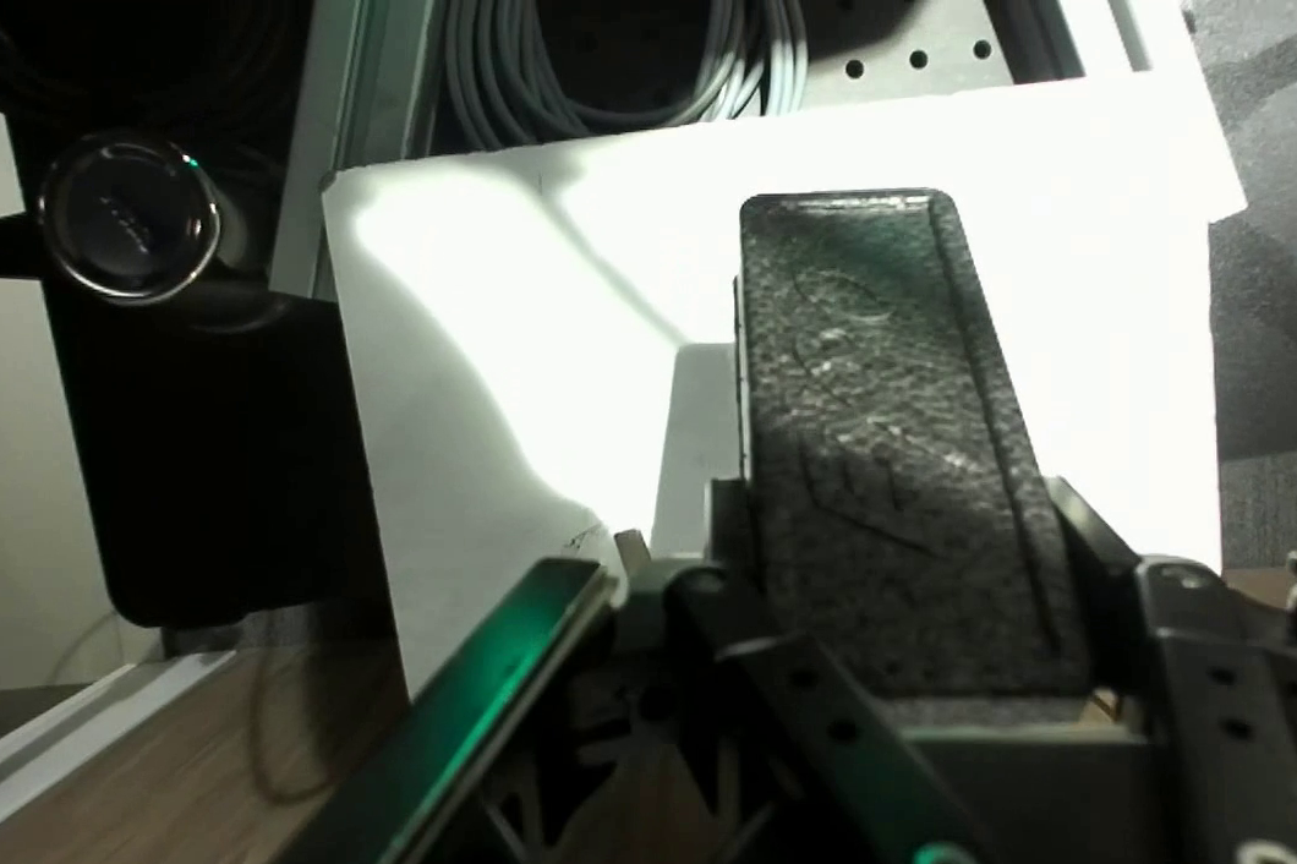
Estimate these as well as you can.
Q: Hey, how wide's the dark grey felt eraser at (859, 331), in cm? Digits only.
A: 4.9
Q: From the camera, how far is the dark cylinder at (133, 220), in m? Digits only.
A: 0.285
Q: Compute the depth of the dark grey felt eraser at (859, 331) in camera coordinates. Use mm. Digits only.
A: 166
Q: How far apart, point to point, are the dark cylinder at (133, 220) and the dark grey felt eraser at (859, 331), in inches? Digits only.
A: 9.8
